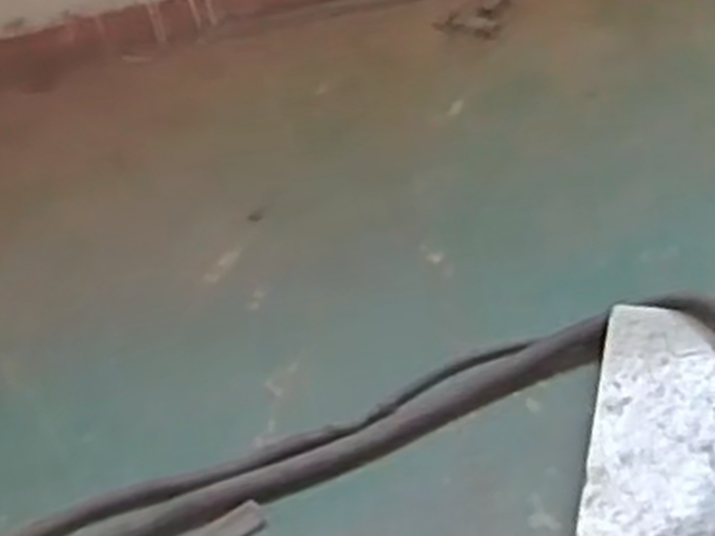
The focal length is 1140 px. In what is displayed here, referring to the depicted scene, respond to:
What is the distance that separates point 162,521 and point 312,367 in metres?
0.26

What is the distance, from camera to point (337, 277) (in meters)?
1.61

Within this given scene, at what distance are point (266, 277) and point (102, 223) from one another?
11.35 inches

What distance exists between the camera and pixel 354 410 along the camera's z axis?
4.720ft

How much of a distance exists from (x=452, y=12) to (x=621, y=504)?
106.9cm

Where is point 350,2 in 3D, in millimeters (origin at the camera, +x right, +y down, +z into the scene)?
(-11, -485, 2097)

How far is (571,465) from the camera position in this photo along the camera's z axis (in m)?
1.30

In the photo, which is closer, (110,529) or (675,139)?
(110,529)

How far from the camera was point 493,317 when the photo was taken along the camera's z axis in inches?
58.78

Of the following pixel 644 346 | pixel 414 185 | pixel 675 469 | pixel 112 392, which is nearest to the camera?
pixel 675 469

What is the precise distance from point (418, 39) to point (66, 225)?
654mm

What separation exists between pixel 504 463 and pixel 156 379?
0.46 m

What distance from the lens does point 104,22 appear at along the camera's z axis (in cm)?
201.6

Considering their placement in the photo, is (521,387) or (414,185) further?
(414,185)

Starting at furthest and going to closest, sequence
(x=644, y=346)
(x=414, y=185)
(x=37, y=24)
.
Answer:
1. (x=37, y=24)
2. (x=414, y=185)
3. (x=644, y=346)

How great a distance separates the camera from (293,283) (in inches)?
63.02

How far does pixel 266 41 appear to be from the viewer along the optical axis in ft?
6.77

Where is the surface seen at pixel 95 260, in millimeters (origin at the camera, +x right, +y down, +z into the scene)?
(-336, -12, 1584)

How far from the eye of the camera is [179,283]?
159.2 cm

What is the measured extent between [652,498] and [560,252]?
17.76 inches

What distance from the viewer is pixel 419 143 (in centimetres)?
182.6

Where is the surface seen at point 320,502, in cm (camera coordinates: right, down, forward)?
(-3.8, 26.4, 132.6)

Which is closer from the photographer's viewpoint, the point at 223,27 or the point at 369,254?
the point at 369,254
